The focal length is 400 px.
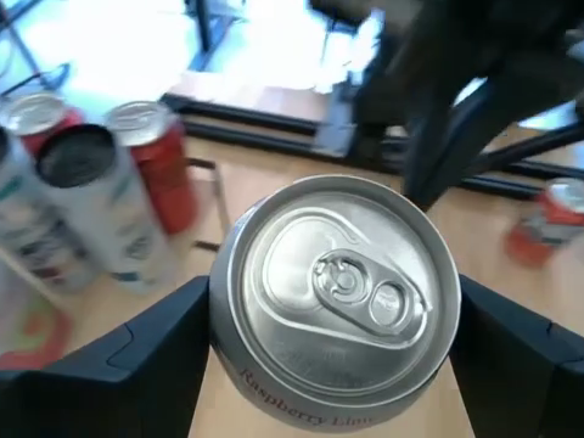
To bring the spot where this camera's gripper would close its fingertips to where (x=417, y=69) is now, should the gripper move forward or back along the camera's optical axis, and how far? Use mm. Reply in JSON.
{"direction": "forward", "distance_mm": 64}

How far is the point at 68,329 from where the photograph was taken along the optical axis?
0.330 meters

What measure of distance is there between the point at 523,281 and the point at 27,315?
570 mm

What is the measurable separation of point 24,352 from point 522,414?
326mm

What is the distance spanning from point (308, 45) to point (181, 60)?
2.496 feet

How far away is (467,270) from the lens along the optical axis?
547mm

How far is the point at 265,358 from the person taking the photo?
0.082 meters

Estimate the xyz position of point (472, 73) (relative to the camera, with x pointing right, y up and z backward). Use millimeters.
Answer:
(75, 61, -167)

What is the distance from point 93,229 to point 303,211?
0.215m

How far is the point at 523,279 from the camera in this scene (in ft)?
1.782

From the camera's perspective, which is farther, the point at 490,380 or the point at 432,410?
the point at 432,410

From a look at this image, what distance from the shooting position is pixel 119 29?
2417mm

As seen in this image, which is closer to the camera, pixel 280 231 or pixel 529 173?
pixel 280 231

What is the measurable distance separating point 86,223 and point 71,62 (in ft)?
7.959

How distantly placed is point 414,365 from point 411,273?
0.020 metres

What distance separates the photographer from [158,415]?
7.0 cm

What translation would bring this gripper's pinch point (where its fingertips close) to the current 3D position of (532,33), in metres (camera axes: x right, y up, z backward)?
(0.095, 0.098, -0.060)

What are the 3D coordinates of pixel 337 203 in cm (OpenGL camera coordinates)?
(1.1, 0.4, -9.6)

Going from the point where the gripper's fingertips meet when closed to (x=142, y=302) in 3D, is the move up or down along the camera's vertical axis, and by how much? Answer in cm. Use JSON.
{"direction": "down", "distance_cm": 5.5}

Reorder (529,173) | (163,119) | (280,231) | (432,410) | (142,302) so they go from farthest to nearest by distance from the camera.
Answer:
(529,173) → (432,410) → (142,302) → (163,119) → (280,231)

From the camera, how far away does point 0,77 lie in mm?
1990

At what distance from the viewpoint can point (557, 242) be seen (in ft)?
1.623

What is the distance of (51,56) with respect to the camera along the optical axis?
222.1cm

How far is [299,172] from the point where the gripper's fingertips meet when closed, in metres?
0.544

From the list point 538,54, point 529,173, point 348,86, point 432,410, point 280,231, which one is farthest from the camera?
point 348,86

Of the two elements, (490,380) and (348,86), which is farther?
(348,86)

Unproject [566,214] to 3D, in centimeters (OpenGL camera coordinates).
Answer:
(31.8, 0.5, -46.6)
